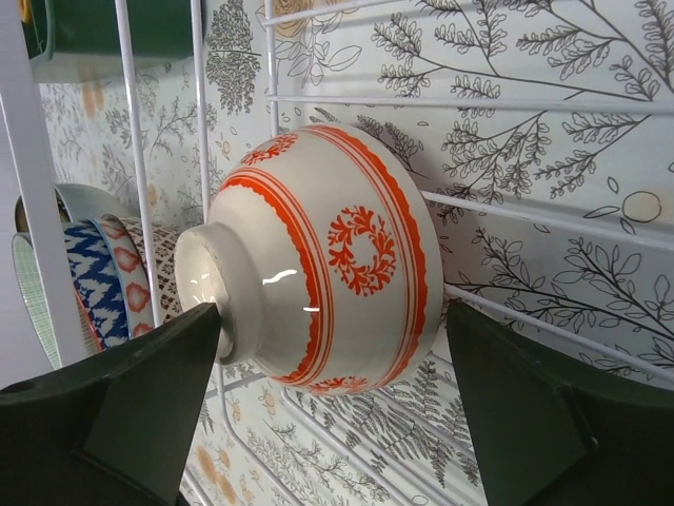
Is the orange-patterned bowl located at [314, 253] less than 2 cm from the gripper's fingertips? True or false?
False.
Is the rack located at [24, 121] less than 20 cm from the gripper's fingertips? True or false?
True.
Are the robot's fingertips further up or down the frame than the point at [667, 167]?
Down.
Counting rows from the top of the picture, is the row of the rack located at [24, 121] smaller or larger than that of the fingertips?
Smaller.
